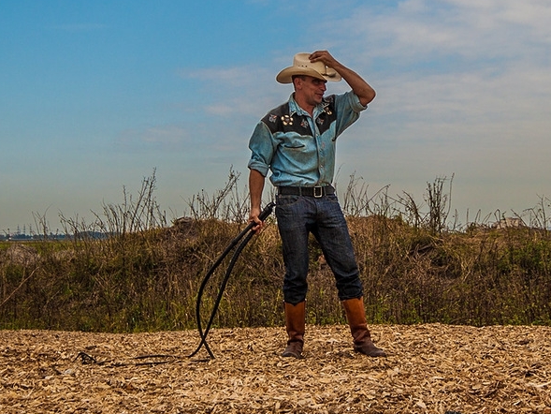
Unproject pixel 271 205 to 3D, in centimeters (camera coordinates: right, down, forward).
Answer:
(-3, -1, 573)

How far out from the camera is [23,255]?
12.9m

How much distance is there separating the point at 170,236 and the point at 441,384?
825 cm

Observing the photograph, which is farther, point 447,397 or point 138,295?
point 138,295

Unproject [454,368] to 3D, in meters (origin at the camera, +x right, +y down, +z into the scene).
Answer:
(1.15, 1.04, 5.29)

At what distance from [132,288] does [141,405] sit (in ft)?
21.4

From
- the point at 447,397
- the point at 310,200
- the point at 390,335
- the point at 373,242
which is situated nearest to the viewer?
the point at 447,397

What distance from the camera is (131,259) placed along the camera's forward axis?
12327 mm

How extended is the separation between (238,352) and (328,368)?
1170 mm

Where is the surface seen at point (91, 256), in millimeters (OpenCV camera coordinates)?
(-2819, 752, 12676)

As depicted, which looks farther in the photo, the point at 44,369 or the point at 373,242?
the point at 373,242

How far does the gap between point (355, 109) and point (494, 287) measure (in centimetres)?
416

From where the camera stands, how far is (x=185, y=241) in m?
12.6

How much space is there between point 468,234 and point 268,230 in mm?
2994

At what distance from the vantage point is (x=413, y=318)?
8.54 meters

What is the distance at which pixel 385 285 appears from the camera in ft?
31.9

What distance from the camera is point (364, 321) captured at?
5.78 metres

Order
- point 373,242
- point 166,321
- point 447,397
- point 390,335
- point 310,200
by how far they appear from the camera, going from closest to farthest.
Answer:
1. point 447,397
2. point 310,200
3. point 390,335
4. point 166,321
5. point 373,242

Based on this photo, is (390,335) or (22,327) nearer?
(390,335)

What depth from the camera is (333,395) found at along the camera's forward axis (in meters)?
4.53

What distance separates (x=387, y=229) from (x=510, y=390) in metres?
7.34

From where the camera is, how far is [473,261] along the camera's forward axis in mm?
10551

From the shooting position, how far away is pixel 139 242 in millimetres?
12650
